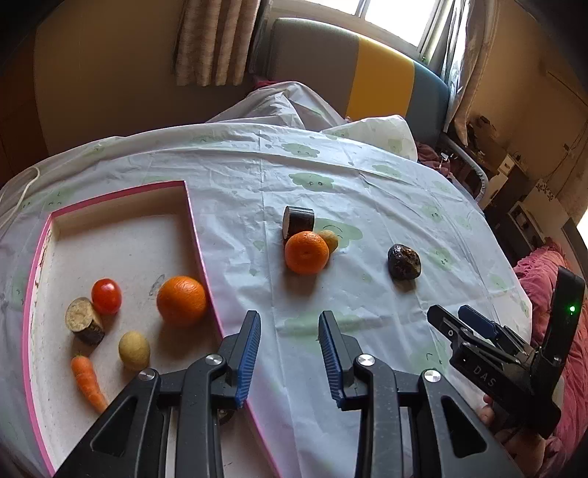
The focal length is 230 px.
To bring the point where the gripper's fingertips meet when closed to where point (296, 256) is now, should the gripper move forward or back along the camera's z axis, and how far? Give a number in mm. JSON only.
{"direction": "forward", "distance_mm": 72}

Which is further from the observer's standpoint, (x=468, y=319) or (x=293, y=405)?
(x=468, y=319)

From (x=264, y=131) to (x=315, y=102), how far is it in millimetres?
409

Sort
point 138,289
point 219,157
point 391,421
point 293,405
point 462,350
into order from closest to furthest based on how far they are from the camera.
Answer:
point 391,421
point 462,350
point 293,405
point 138,289
point 219,157

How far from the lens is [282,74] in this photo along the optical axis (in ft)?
2.351

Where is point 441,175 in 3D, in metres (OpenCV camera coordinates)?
(0.436, -0.233, 0.507)

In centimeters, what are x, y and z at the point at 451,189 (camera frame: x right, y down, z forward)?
(42.8, -17.7, 46.3)

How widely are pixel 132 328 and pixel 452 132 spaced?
1.746 m

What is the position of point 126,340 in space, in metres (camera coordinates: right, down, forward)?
(-0.114, 0.059, 0.121)

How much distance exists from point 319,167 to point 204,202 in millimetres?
193

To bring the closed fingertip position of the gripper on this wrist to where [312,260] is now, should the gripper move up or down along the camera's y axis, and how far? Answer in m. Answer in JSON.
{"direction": "up", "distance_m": 0.031}

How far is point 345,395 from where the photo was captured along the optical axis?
0.213ft

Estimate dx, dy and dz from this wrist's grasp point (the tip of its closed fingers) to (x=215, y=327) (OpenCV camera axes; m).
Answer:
(-0.053, 0.016, 0.021)

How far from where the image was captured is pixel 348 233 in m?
0.271

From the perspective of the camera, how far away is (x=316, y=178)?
0.323m

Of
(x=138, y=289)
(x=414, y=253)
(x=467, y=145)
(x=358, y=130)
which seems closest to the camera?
(x=138, y=289)

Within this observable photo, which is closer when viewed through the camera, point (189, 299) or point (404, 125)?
point (189, 299)

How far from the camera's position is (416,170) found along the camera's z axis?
45.5 centimetres

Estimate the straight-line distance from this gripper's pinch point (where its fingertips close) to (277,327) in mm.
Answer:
57

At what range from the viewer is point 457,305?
0.240 metres

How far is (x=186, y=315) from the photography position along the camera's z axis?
141mm

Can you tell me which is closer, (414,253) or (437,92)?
(414,253)

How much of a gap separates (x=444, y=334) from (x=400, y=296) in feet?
0.263

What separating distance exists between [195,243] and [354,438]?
0.686 feet

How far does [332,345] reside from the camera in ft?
0.295

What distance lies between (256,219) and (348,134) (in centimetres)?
48.1

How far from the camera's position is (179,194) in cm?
22.5
